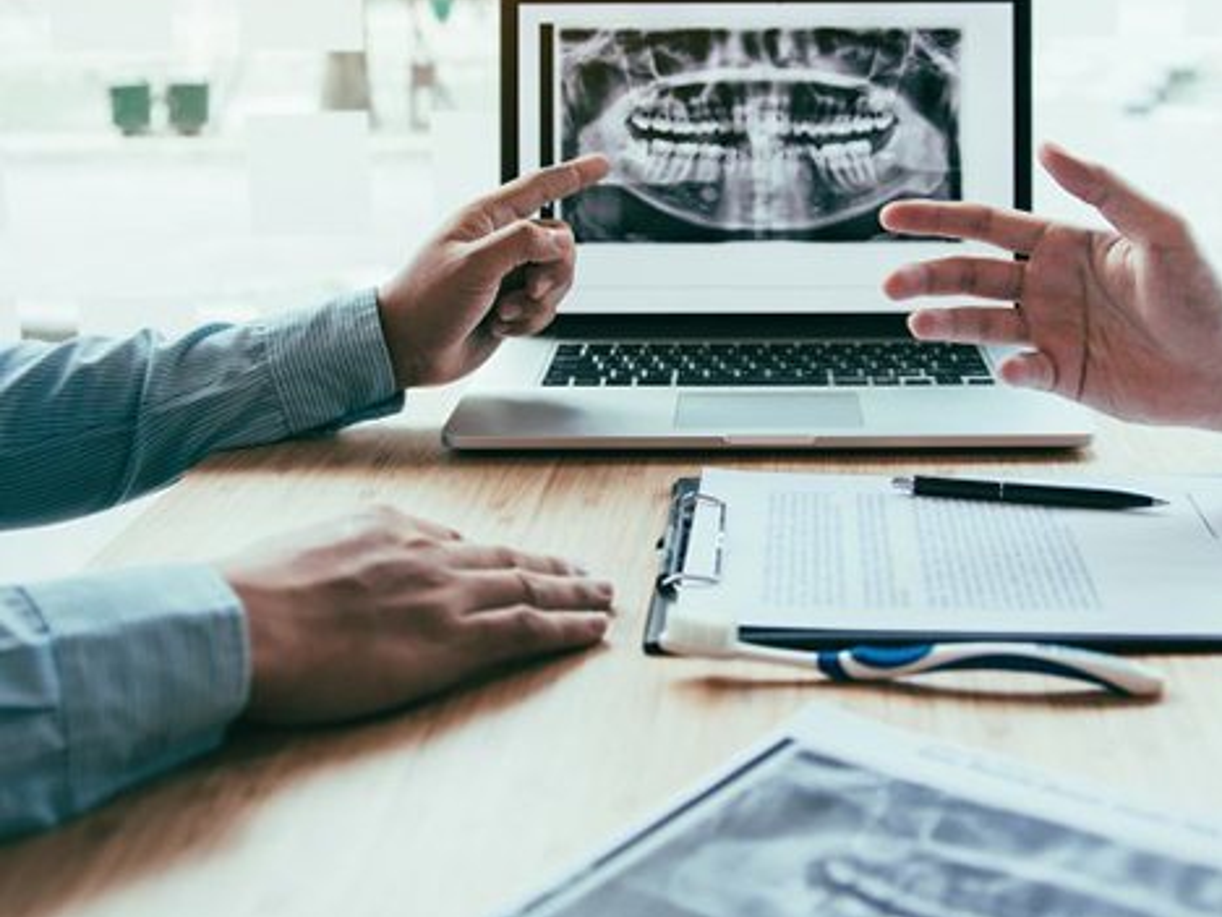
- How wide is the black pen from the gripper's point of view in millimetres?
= 10
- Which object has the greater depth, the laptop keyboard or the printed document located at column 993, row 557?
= laptop keyboard
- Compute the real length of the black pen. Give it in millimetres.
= 132
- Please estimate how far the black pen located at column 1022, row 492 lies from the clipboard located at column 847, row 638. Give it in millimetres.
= 182
